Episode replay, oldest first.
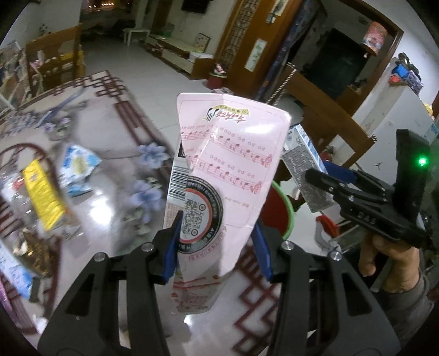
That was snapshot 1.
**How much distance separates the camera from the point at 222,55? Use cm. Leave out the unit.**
207.2

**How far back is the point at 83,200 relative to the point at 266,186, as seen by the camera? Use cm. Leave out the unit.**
11.1

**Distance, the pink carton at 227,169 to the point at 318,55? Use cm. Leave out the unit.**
425.5

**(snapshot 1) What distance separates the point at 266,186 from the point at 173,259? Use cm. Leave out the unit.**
6.6

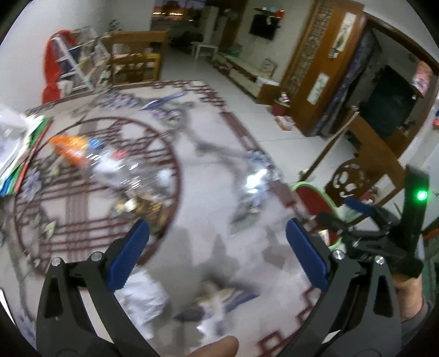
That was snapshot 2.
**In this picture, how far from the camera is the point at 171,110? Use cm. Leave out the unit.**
46.9

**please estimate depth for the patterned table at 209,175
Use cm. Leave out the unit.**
34.6

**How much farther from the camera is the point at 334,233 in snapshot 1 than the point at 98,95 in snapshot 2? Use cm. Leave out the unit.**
69.5

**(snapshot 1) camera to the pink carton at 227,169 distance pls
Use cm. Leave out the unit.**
9.5

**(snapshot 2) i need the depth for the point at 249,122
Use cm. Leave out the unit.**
202.9

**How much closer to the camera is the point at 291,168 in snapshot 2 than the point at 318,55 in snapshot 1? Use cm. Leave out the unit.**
93.9

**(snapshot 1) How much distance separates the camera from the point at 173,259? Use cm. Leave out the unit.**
7.9

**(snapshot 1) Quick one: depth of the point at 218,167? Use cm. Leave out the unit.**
9.6

